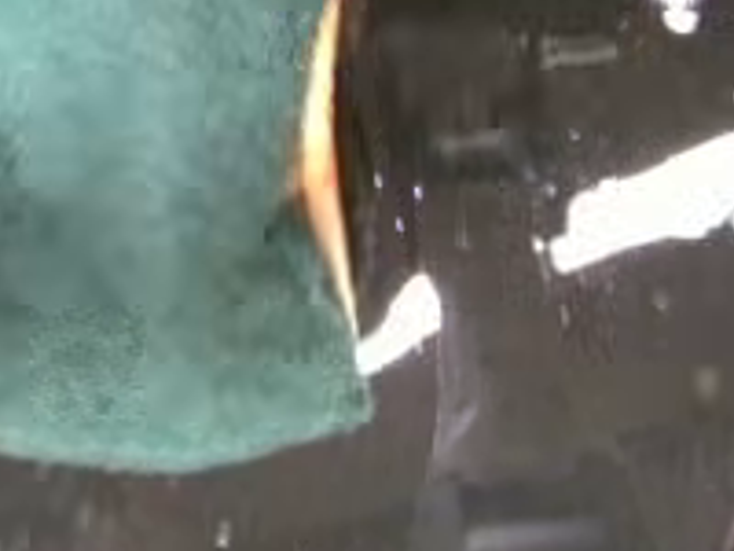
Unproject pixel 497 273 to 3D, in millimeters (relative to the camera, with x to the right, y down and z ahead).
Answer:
(16, -1, 164)

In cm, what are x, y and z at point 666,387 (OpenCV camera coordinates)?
(3.9, 1.4, 17.4)

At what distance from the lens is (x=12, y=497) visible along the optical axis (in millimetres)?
186

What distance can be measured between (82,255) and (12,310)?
12 mm

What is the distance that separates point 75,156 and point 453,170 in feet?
0.171

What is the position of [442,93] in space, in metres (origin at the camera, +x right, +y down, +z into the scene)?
(0.009, -0.022, 0.149)

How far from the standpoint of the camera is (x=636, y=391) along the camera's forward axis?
6.86 inches

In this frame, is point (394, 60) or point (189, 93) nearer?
point (189, 93)

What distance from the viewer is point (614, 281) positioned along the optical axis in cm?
16.4

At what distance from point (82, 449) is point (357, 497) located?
5.8 cm

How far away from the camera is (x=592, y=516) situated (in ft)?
0.612

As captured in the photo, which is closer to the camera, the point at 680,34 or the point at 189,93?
the point at 189,93

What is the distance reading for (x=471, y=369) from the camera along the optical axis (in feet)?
0.565

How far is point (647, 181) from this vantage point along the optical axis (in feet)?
0.514

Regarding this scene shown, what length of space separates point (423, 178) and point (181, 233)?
0.040m

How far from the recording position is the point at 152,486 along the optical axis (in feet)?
0.604

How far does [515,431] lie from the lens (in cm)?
17.8

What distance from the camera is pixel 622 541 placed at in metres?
0.190

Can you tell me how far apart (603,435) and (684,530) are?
2.1 centimetres
